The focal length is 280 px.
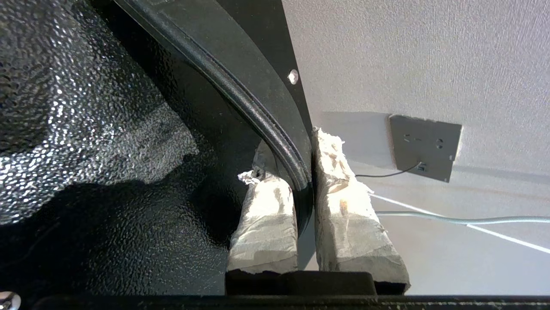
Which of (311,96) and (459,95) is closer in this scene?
(459,95)

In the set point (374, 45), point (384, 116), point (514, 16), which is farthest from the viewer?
point (384, 116)

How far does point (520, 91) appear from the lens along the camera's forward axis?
27.4cm

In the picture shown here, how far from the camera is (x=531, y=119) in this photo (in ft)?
0.984

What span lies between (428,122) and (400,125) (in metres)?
0.037

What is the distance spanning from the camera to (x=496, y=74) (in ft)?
0.881

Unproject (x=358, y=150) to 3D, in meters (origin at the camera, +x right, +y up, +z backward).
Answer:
(0.150, 0.007, -0.510)

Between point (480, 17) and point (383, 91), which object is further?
point (383, 91)

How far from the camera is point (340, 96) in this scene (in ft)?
1.293

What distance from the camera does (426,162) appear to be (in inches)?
17.75

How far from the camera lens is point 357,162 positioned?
1.817ft

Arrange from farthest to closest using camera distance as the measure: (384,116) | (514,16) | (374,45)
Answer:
(384,116) > (374,45) > (514,16)

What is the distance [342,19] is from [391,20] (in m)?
0.048

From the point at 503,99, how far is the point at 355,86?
160 mm

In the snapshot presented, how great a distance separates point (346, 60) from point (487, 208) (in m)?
0.390

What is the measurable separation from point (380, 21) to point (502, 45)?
10.9 centimetres

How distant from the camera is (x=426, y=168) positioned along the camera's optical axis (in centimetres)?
46.5

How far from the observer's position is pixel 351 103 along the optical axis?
15.69 inches

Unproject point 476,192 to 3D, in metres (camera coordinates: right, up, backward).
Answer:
(0.338, -0.065, -0.460)

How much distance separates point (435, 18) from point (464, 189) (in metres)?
0.343

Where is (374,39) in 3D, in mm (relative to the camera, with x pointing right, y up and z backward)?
(102, 120, -287)

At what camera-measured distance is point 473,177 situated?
0.437 metres
